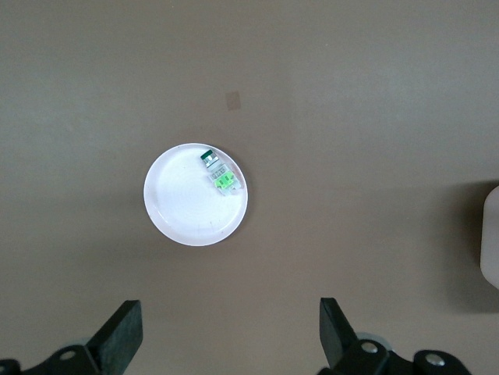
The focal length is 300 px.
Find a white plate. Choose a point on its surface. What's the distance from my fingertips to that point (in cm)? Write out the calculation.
Where the fingertips would meet: pixel (232, 305), depth ≈ 16.4 cm
White plate: pixel (188, 208), depth ≈ 55.9 cm
Forward = object depth − fingertip depth = 55.9 − 16.4 = 39.5 cm
Right of the fingertips ≈ -10.7 cm
Down from the fingertips ≈ -2.9 cm
Straight-line distance = √(forward² + right² + down²) = √(39.5² + (-10.7)² + (-2.9)²) = 41.0 cm
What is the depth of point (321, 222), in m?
0.56
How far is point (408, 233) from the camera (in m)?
0.56
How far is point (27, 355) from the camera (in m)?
0.62
